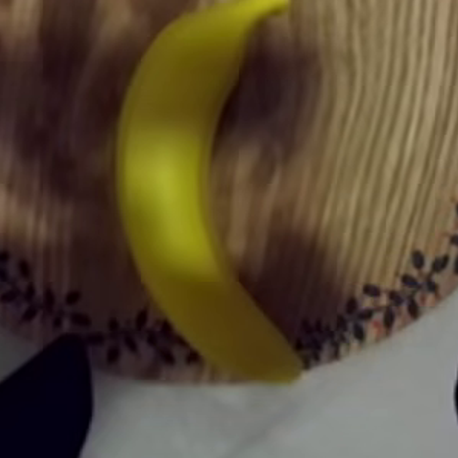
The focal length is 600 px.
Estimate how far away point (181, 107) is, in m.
0.21
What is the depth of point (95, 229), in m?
0.24
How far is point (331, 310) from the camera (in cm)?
25.0
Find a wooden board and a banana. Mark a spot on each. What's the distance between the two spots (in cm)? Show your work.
Wooden board: at (408, 74), depth ≈ 24.0 cm
Banana: at (170, 196), depth ≈ 21.1 cm
Difference across the image ≈ 10.6 cm
Depth difference = 24.0 - 21.1 = 2.9 cm
Distance = √(difference across the image² + depth difference²) = √(10.6² + 2.9²) = 11.0 cm
